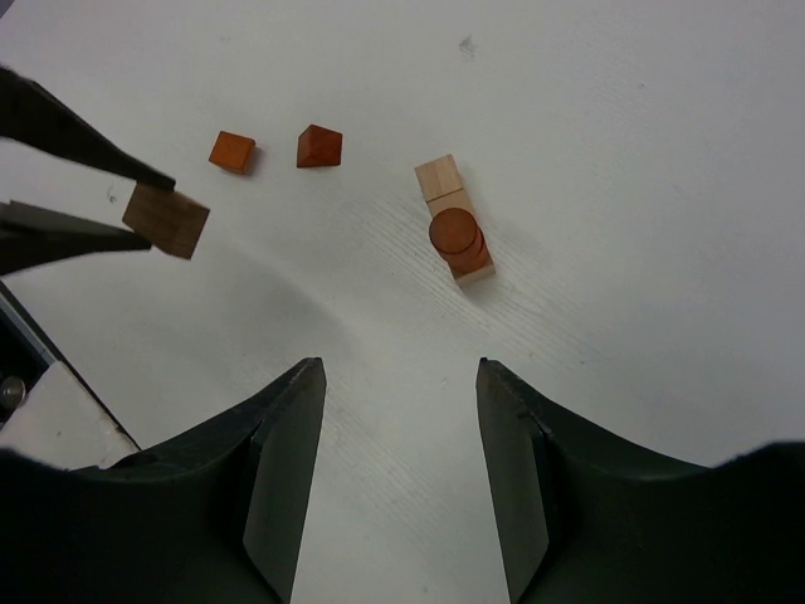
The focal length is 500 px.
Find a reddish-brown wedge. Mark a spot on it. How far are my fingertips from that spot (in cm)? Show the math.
Where the fingertips would meet: at (398, 369), depth ≈ 14.9 cm
Reddish-brown wedge: at (321, 147), depth ≈ 41.1 cm
Forward = object depth − fingertip depth = 41.1 − 14.9 = 26.2 cm
Right of the fingertips ≈ -6.4 cm
Down from the fingertips ≈ -14.7 cm
Distance = √(forward² + right² + down²) = √(26.2² + (-6.4)² + (-14.7)²) = 30.7 cm
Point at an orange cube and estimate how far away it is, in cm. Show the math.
Position in the image: (233, 151)
Edge pixels: (214, 146), (253, 159)
Span in the image = √((253 − 214)² + (159 − 146)²) = 41 px
Physical span ≈ 3.7 cm
Depth = focal length × physical span ÷ span in the image = 500 × 3.7 ÷ 41 = 45.1 cm
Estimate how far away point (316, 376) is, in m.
0.141
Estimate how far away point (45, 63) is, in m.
0.526
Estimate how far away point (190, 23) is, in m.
0.485
